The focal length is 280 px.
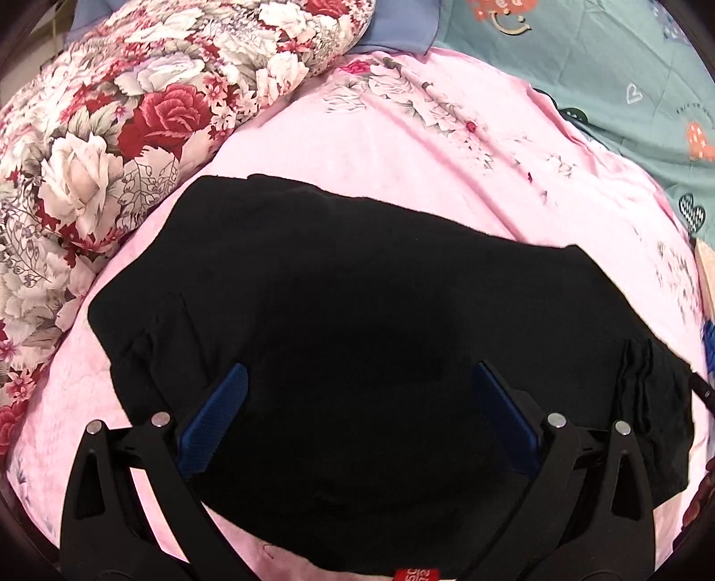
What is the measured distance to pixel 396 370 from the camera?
12.0 centimetres

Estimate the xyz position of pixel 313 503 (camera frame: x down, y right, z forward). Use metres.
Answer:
(0.103, -0.020, 0.099)

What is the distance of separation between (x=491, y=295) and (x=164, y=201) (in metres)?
0.246

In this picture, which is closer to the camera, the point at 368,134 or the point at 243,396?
the point at 243,396

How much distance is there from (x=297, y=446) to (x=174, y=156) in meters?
0.210

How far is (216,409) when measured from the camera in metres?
0.080

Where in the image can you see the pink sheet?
(402,156)

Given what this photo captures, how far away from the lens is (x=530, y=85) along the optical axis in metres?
0.320

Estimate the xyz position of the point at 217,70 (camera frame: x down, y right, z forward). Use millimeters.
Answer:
(-180, -117, 156)

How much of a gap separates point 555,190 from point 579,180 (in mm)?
85

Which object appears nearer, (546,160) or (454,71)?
(546,160)

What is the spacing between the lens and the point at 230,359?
0.111 metres

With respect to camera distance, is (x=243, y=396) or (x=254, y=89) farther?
(x=254, y=89)

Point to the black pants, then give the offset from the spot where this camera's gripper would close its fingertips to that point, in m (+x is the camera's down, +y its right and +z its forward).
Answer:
(349,313), offset (-0.022, -0.003, -0.002)

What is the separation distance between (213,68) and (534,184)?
331 mm

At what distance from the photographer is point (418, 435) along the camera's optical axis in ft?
0.359

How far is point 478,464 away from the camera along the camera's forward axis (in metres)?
0.107

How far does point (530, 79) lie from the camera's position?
1.127ft

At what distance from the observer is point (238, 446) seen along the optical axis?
0.101 meters
